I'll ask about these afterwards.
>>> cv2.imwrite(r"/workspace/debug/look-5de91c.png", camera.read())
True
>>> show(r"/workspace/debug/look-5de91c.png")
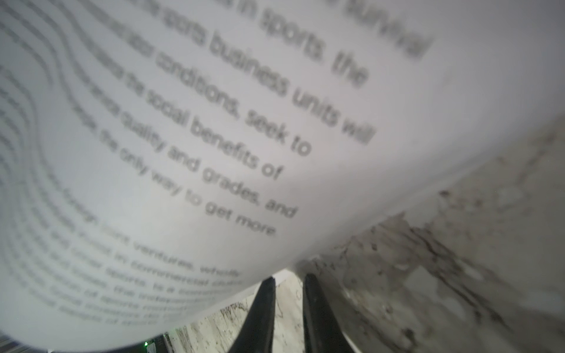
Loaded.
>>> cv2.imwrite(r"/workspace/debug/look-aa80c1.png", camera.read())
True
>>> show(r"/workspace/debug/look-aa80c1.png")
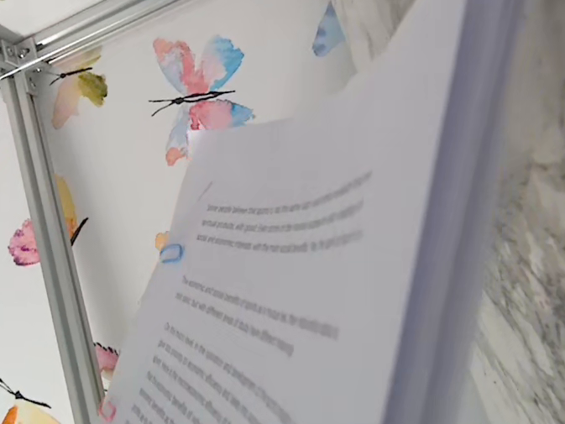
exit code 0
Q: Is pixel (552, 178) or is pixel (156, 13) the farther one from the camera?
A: Pixel (156, 13).
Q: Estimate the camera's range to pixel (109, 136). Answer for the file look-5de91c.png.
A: 47 millimetres.
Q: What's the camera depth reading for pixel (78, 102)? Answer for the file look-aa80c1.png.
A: 664 millimetres.
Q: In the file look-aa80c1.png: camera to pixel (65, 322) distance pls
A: 628 millimetres.
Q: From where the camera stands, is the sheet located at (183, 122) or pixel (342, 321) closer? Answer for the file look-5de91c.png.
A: The sheet located at (183, 122).
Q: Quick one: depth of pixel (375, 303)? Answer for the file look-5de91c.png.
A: 78 millimetres.
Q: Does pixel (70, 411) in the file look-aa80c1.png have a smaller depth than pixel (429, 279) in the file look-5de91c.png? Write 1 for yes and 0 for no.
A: 0
